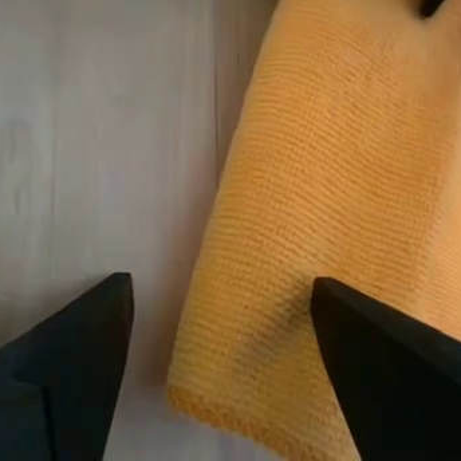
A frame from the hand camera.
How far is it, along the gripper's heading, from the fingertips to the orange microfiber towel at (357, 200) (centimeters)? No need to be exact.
2
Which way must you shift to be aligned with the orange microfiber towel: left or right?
right
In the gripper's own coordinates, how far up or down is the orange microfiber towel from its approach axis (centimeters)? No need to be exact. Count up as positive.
2
